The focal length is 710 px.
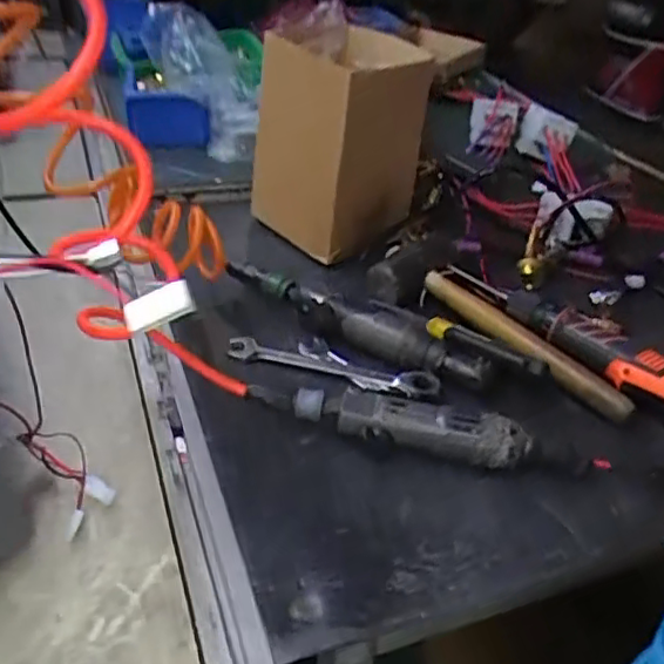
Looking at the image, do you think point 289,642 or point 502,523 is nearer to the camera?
point 289,642

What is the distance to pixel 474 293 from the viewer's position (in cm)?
70.9

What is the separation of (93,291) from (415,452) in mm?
288

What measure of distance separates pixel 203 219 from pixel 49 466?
0.850 feet

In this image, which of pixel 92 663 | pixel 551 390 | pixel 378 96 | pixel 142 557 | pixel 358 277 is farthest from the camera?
pixel 358 277

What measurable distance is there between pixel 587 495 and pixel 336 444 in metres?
0.195

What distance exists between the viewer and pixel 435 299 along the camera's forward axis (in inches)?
28.86

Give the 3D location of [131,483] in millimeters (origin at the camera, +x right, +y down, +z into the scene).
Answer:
(-148, 112, 522)

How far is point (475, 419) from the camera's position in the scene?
54.7 cm

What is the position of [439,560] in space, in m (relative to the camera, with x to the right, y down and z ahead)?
(0.074, 0.158, 0.490)

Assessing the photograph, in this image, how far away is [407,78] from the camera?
725 millimetres

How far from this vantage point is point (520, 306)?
2.246 ft

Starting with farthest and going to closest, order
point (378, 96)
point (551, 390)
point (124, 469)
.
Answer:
point (378, 96), point (551, 390), point (124, 469)

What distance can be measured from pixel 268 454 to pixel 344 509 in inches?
3.02

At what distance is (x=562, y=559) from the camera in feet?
1.645

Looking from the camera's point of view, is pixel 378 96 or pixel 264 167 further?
pixel 264 167

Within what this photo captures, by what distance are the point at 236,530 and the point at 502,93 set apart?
0.785 m

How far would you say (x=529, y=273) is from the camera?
776 millimetres

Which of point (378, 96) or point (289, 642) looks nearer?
point (289, 642)

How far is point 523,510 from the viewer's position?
1.722 feet

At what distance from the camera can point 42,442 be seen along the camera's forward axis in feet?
1.705

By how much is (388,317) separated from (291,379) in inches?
4.24

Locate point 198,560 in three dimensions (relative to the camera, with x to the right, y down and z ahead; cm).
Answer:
(-9.2, 15.8, 49.0)
